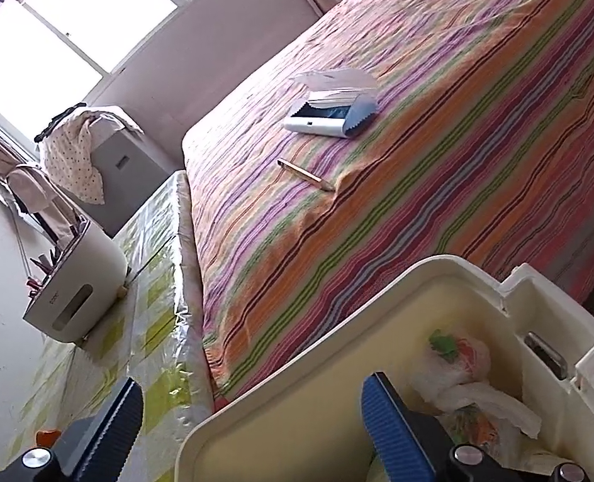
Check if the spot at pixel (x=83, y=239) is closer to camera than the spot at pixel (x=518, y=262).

no

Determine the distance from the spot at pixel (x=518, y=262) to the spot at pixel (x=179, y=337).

14.4 inches

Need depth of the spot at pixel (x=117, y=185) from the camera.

81.3 inches

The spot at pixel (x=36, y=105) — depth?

86.6 inches

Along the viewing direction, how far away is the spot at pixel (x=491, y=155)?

13.5 inches

